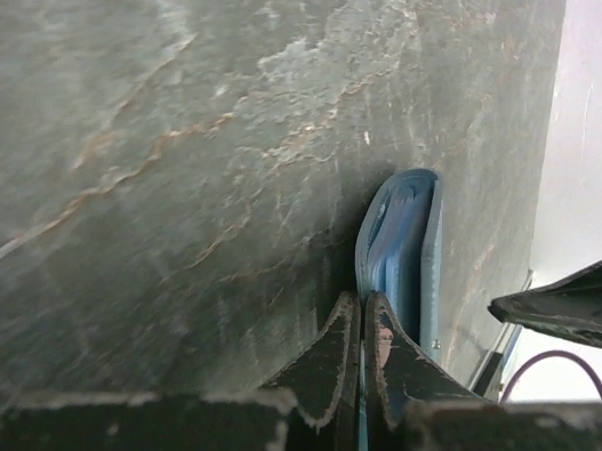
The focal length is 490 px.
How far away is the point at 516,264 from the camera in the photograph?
0.499 m

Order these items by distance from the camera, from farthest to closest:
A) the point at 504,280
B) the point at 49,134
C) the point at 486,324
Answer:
the point at 504,280
the point at 486,324
the point at 49,134

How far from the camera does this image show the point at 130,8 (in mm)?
90

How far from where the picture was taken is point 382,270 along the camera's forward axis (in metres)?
0.161

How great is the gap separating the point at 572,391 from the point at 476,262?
1.449 feet

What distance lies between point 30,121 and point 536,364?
72.3cm

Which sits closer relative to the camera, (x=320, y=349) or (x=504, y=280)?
(x=320, y=349)

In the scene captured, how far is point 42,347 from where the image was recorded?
87mm

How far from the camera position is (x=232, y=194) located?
0.119 metres

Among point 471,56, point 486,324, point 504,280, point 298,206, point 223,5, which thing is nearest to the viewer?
point 223,5

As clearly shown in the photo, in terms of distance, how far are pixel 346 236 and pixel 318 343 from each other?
7.1 cm

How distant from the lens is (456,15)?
0.223 meters

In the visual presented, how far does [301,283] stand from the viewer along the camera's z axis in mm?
150

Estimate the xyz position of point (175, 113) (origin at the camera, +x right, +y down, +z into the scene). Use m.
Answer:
(-0.024, -0.022, 0.101)

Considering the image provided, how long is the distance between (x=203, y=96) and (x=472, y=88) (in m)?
0.198

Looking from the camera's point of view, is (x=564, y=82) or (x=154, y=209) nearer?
(x=154, y=209)

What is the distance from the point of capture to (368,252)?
16.2 cm

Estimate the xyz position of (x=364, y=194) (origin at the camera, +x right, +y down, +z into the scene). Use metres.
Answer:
(0.023, -0.011, 0.176)

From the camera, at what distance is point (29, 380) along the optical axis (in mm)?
86

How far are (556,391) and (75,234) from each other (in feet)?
2.400

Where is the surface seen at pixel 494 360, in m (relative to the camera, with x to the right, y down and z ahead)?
(0.190, 0.133, 0.462)

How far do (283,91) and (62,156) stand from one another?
6.0cm
